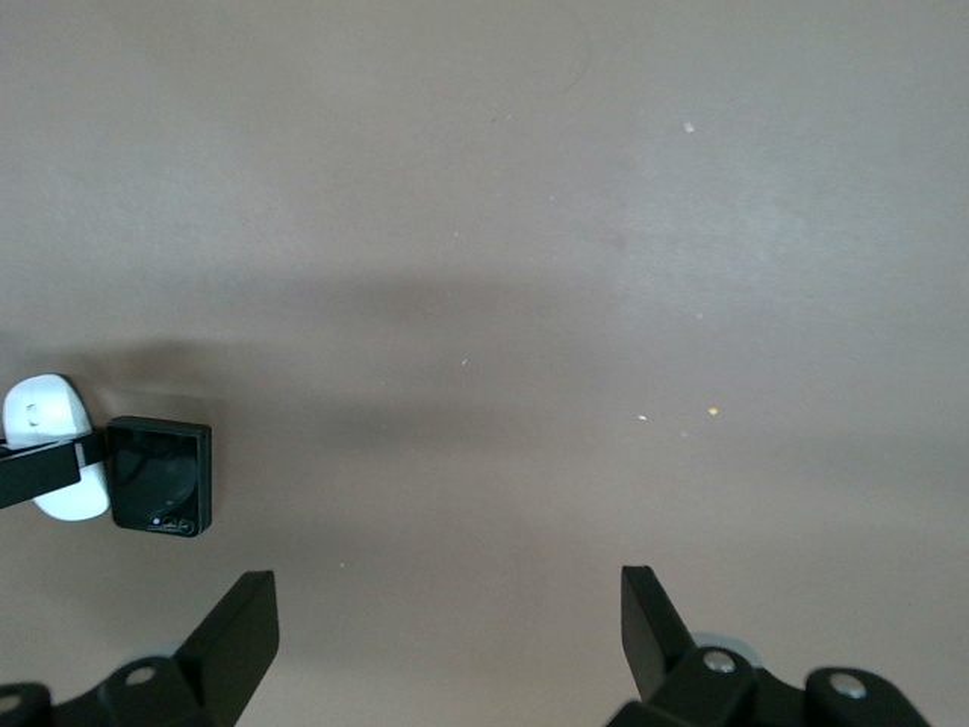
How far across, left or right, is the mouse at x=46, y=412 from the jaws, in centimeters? Something like 30.8 cm to the left.
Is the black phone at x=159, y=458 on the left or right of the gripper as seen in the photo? Left, no doubt.
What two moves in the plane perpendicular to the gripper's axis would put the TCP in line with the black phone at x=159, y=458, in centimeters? The gripper should go 22.3 cm to the left and 3.6 cm down.
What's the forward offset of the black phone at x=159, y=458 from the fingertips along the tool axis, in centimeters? Looks like 25.4 cm.
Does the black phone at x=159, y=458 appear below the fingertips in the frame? No.
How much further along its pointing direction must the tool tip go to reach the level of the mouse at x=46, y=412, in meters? About 0.262 m.
